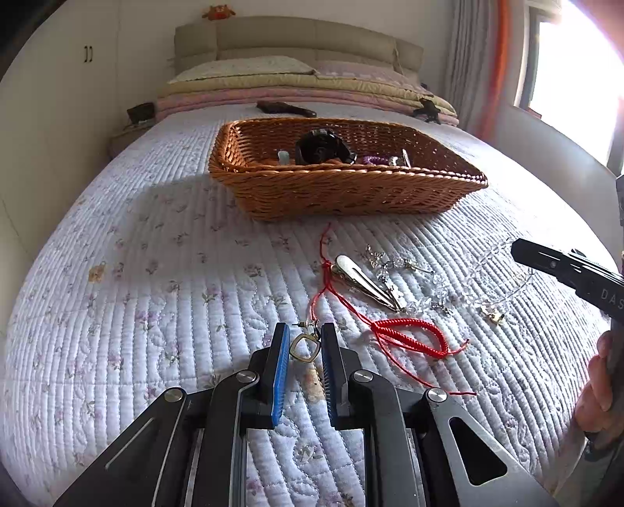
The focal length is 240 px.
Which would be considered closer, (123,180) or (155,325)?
(155,325)

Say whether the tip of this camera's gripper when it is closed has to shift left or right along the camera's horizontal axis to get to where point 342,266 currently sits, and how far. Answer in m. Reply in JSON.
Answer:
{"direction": "right", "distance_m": 0.025}

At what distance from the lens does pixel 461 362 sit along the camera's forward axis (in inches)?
4.99

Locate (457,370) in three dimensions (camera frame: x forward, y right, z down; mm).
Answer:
(123, 97, 67)

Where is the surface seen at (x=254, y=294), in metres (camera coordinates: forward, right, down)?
(0.157, -0.035, 0.018)

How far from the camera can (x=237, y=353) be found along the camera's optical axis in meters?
0.126

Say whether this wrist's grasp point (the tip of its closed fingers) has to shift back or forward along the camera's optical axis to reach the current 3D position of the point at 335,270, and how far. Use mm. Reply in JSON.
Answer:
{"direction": "forward", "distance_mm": 39}

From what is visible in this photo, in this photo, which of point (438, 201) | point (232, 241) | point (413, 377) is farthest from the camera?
point (438, 201)

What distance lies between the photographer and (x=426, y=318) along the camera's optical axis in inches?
5.94

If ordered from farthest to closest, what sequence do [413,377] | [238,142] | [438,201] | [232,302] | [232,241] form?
[238,142], [438,201], [232,241], [232,302], [413,377]

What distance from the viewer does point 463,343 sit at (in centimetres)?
13.8

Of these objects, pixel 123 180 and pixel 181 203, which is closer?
pixel 181 203

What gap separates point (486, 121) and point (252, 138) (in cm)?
215.7

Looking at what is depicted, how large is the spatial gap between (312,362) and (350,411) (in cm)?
6.0

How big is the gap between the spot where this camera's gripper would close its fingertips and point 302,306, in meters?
0.024

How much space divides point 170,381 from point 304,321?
0.089 meters

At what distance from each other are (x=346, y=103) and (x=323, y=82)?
0.539 ft

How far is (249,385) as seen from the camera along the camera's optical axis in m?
0.074

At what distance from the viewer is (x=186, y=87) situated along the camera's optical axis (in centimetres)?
75.6

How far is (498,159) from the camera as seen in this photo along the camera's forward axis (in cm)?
68.9

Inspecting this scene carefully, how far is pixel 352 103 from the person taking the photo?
0.991 m

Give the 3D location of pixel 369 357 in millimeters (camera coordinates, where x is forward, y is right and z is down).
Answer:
(130, 36, 53)

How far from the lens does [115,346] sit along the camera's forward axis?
115mm

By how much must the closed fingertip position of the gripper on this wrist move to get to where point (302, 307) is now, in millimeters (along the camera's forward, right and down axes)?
(22, -2, -9)

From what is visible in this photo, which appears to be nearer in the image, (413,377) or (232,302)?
(413,377)

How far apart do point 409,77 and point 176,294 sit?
2189 millimetres

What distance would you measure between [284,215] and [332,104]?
102.7 centimetres
